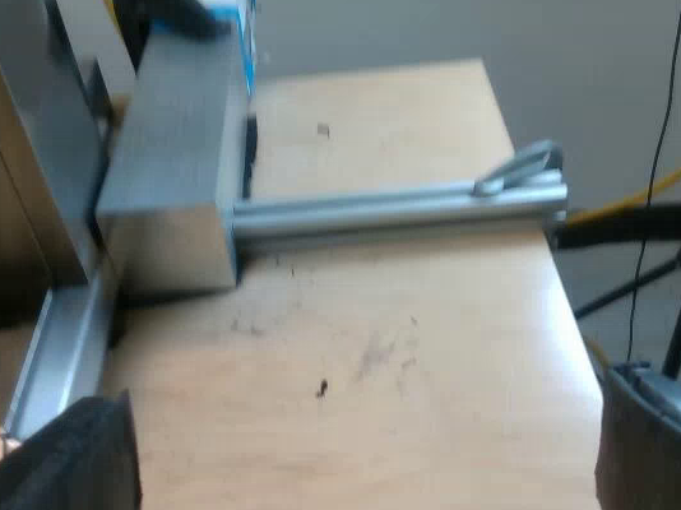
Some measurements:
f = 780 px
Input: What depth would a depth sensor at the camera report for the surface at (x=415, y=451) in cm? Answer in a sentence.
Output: Seen from the camera, the surface at (x=415, y=451) lies at a depth of 43.2cm.
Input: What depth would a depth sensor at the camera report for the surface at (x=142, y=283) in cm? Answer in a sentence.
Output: Seen from the camera, the surface at (x=142, y=283) lies at a depth of 53.6cm.
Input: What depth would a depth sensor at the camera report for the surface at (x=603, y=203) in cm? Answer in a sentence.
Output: Seen from the camera, the surface at (x=603, y=203) lies at a depth of 147.7cm.
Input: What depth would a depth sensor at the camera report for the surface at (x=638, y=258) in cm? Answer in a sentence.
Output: Seen from the camera, the surface at (x=638, y=258) lies at a depth of 163.6cm.
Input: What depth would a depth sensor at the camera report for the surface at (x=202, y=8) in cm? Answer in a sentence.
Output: Seen from the camera, the surface at (x=202, y=8) lies at a depth of 68.4cm.
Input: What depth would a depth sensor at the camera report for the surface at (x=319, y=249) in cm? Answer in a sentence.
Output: Seen from the camera, the surface at (x=319, y=249) lies at a depth of 57.1cm.
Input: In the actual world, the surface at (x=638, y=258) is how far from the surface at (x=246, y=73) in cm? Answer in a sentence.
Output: As the crow flies, the surface at (x=638, y=258) to the surface at (x=246, y=73) is 116.6cm.
